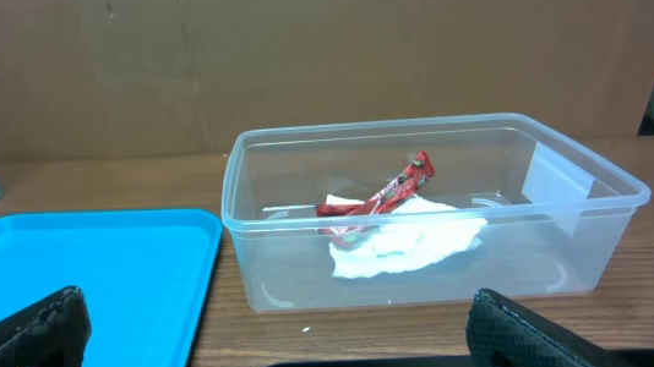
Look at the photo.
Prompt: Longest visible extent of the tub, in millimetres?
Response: About 298 millimeters.

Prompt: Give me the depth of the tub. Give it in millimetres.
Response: About 465 millimeters.

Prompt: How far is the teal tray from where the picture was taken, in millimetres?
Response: About 397 millimeters.

